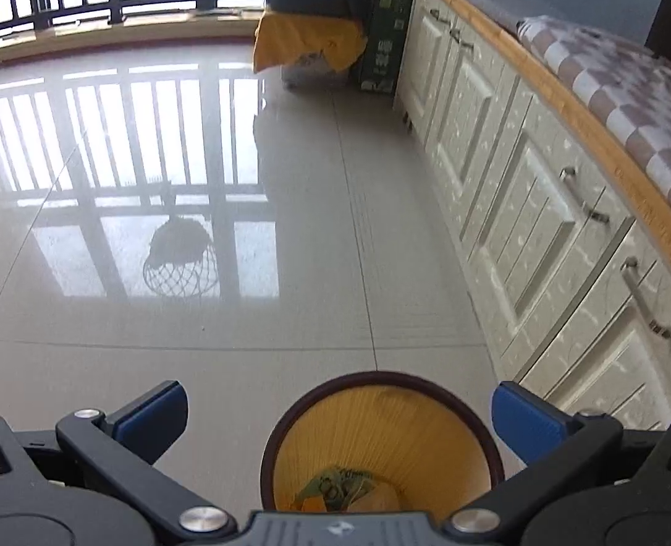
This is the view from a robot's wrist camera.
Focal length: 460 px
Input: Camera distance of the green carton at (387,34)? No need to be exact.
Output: 1.36 m
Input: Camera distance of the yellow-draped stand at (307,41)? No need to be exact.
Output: 1.31 m
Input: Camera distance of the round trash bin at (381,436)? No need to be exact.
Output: 0.58 m
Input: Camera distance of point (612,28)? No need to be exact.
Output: 0.65 m
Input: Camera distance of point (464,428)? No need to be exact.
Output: 0.47 m
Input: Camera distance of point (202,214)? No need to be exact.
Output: 1.04 m
